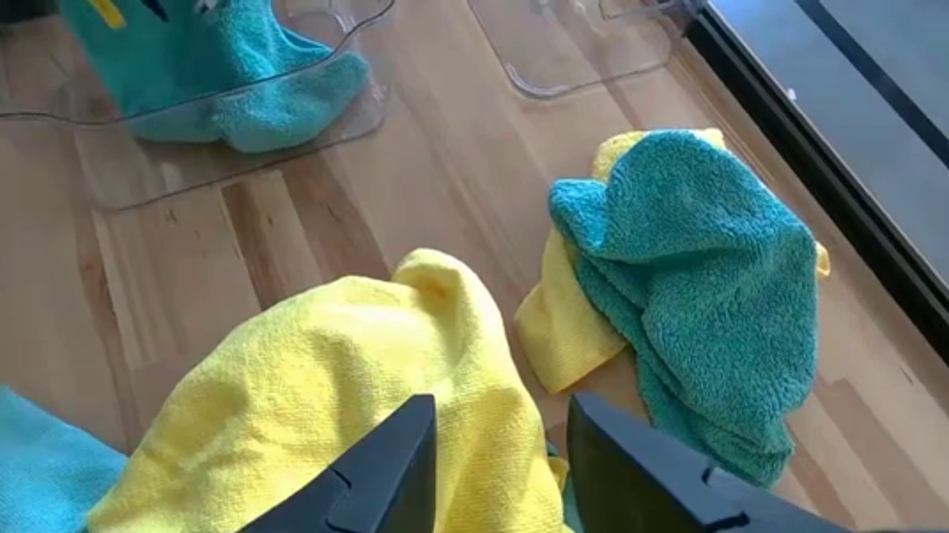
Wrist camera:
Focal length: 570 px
To tow the teal towel near [694, 266] closer to the centre of the photo, which side of it should the rope be tied to, left or right? Answer in JSON.
Answer: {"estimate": "left"}
If one sentence says the teal towel near [694, 266] is not left of centre and another says the teal towel near [694, 266] is not right of centre, which sentence is wrong, the first or the second? Answer in JSON.
Answer: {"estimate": "the second"}
